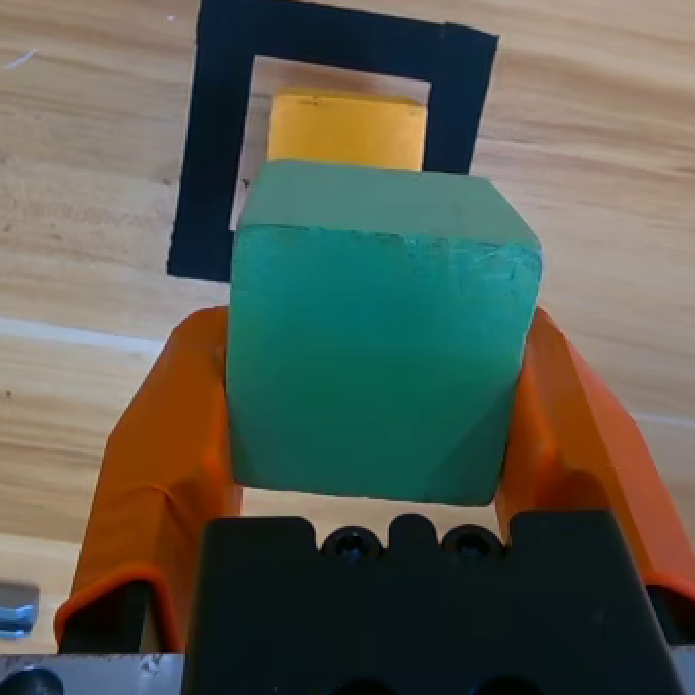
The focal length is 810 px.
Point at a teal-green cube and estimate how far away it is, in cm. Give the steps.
Location: (384, 284)
Edge pixels: (230, 320), (523, 346)
Size in the image = sqrt((523 - 230)**2 + (346 - 320)**2) = 294 px
Physical size ~ 4.0 cm
Depth = focal length * physical size / size in the image = 810 * 4.0 / 294 = 11.0 cm
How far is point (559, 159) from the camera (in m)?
0.289
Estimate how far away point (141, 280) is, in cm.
29.8
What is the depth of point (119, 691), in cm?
7.3
